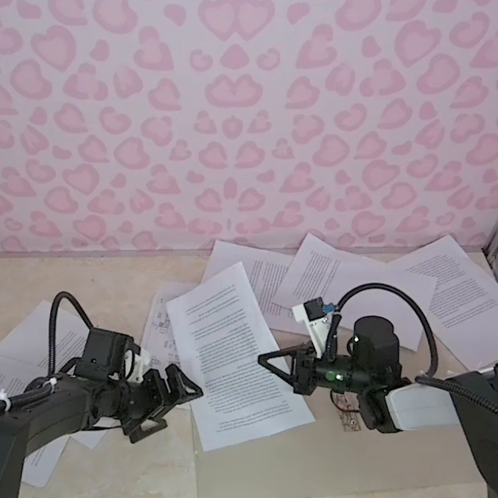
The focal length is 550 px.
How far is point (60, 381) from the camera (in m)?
0.697
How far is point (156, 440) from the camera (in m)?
0.945
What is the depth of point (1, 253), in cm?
126.9
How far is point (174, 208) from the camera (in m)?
1.184
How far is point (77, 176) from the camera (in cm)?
111.3
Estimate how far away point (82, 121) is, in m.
1.026
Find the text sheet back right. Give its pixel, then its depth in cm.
(477, 318), 111.4 cm
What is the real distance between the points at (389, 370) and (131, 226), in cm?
65.4
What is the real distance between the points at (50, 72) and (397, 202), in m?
0.734
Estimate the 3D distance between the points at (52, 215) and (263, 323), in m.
0.553
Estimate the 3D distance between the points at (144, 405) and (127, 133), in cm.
52.1
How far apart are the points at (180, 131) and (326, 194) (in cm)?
33.6
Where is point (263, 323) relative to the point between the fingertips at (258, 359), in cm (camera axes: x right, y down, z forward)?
0.5, -6.2, -1.8
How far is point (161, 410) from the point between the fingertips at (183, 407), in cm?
9.9
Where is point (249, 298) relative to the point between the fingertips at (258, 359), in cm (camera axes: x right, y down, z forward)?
-1.7, -10.2, -0.7
